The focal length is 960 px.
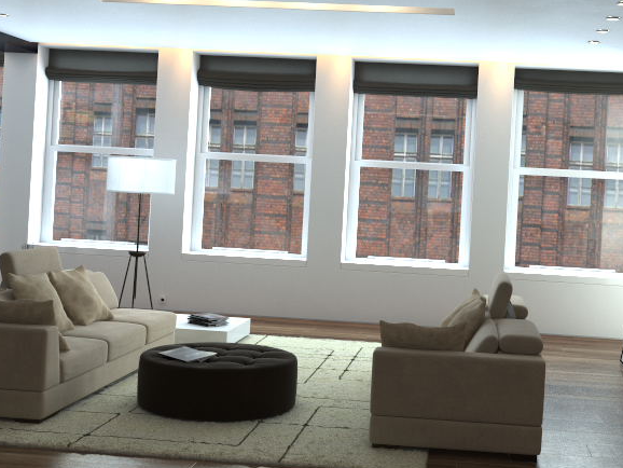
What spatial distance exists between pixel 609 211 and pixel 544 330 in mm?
1557

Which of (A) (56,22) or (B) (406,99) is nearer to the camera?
(A) (56,22)

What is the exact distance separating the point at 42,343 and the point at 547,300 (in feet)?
20.5

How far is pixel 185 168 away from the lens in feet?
36.6

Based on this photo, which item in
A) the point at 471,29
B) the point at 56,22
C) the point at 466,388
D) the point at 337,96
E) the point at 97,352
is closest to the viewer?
the point at 466,388

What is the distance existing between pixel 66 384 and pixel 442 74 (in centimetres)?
620

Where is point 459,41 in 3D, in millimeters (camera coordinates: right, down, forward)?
(1430, -1862, 9093)

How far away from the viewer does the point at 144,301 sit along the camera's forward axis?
11.3 m

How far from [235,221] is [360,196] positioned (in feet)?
4.96

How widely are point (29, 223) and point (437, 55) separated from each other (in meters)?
5.13

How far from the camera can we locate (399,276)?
35.3ft

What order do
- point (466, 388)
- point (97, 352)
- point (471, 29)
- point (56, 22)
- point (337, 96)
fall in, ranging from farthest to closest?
point (337, 96) > point (56, 22) > point (471, 29) > point (97, 352) > point (466, 388)

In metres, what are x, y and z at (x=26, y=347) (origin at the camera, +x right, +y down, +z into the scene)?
(-1.69, 0.67, 5.93)

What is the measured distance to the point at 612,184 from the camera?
10.7 m

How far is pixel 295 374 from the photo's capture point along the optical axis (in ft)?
21.4

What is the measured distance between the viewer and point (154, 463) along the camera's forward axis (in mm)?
5282

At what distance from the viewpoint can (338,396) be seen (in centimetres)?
694

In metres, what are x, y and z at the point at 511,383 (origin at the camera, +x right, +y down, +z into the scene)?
(1.15, 0.86, 5.46)

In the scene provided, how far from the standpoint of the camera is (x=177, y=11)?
848 cm

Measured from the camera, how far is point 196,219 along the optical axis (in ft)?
37.7

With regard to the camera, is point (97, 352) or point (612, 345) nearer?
point (97, 352)

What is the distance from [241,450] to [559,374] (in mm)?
3701

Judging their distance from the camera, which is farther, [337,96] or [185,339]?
[337,96]
